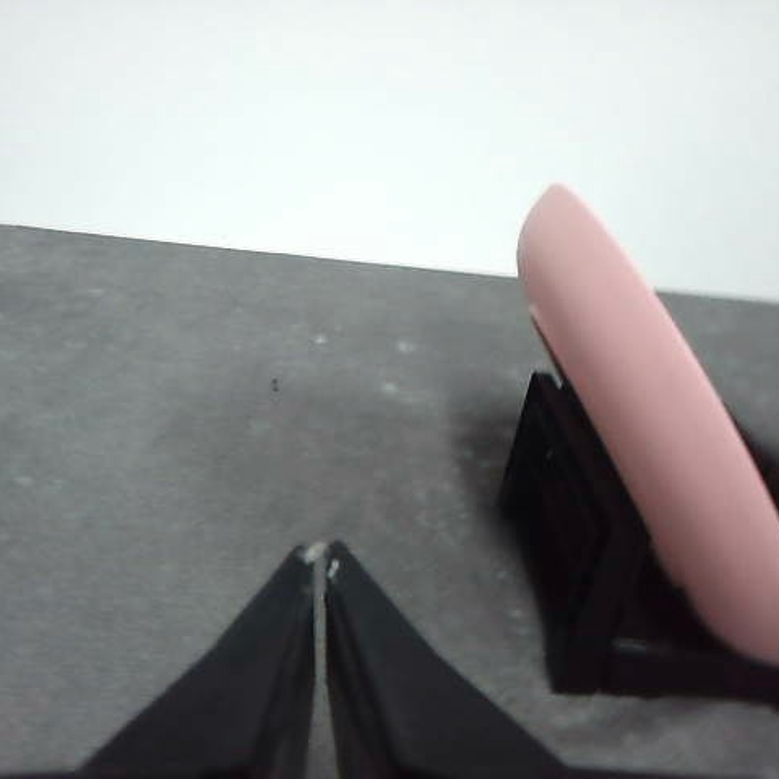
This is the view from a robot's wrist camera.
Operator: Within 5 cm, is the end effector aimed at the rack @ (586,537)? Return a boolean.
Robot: False
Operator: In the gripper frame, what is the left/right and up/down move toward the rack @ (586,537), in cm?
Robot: right by 9.8, down by 7.6
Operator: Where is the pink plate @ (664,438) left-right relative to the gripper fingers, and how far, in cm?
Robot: right by 9.9
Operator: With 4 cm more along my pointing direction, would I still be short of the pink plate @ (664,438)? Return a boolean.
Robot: True
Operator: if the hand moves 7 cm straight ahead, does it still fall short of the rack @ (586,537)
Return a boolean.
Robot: True
